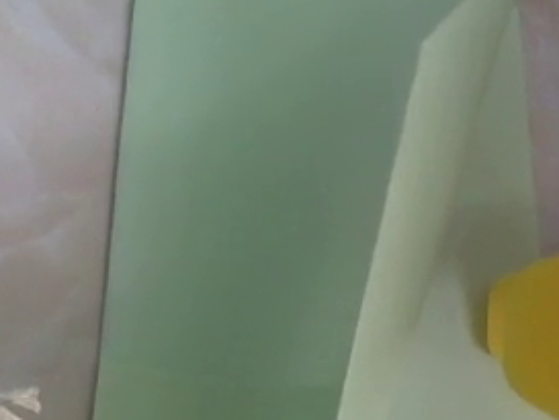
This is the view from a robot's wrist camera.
**Along the viewing direction, how far away is the paper located at (226, 210)? (in meters)**
0.121 meters

**I need the depth offset of the point at (537, 128) relative to the point at (392, 138), please. (in meters)**
0.037 meters

**Determine the additional camera distance of the point at (504, 269) over the point at (304, 351). (in meters)**
0.042 meters

**Can you tell how far the point at (173, 144) is from the camera? (in meters)**
0.118 meters

**What distance separates the point at (291, 347) from the camera? (in meters)**
0.122 meters

**Work out how far the point at (11, 160) is from the camera's viewpoint. (in meters)**
0.102 meters

**Estimate how far the point at (173, 144) lies from the paper located at (226, 210) in the physical scene. (in meters)**
0.012 meters

